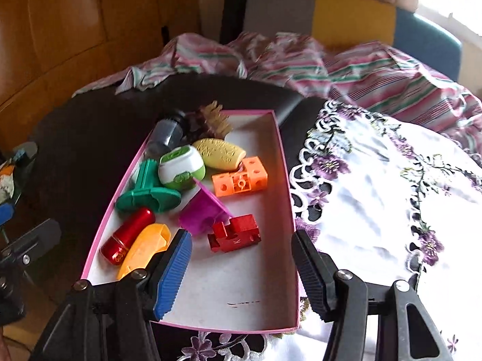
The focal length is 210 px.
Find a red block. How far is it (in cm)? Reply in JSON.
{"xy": [235, 234], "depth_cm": 17.5}
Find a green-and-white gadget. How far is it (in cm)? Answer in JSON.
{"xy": [180, 168], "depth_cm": 20.9}
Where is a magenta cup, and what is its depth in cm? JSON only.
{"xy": [201, 215], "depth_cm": 18.7}
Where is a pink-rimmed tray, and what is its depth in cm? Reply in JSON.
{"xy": [281, 155], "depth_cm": 24.2}
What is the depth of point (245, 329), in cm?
13.8
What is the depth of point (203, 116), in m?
0.275
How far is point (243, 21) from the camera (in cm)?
89.6
